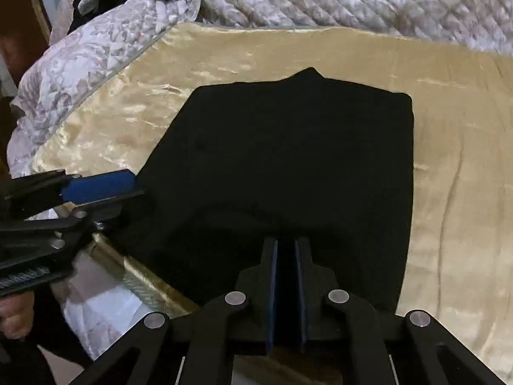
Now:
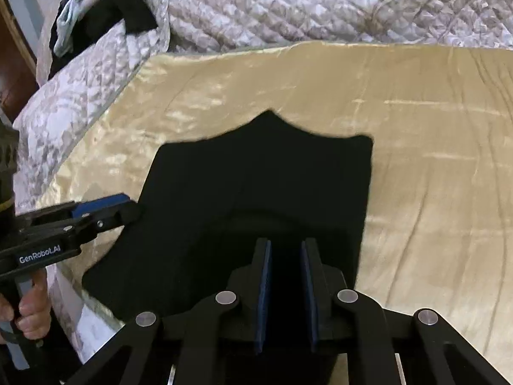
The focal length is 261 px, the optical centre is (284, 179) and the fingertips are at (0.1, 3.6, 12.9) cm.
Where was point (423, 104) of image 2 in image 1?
[452, 86]
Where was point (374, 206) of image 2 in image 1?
[418, 156]
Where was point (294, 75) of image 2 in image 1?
[327, 51]
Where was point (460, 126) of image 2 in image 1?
[486, 107]
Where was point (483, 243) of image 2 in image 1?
out of view
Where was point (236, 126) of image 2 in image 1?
[273, 80]
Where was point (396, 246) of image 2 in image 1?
[442, 189]
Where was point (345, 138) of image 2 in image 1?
[388, 92]
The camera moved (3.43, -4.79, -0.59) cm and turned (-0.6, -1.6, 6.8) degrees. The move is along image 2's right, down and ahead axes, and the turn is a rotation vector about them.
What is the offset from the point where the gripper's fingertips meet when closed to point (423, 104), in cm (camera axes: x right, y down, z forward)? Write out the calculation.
Match in image 1: (452, 86)
Lens distortion: too large to triangulate
Estimated depth ≈ 22.1 cm
Right of the camera ≈ 13.6 cm
Down from the camera ≈ -7.3 cm
Offset = (right, down, depth) − fingertips = (13.6, -7.3, 22.1) − (0.1, 3.6, 12.9) = (13.5, -10.9, 9.2) cm
Would closing now pinch that exact spot? no
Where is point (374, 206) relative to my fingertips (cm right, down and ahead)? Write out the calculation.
Match in image 1: (418, 156)
Lens distortion: too large to triangulate
Estimated depth ≈ 16.9 cm
Right of the camera ≈ 6.1 cm
Down from the camera ≈ 1.8 cm
Offset = (right, down, depth) − fingertips = (6.1, 1.8, 16.9) − (0.1, 3.6, 12.9) = (6.0, -1.8, 4.0) cm
Would closing now pinch that exact spot? no
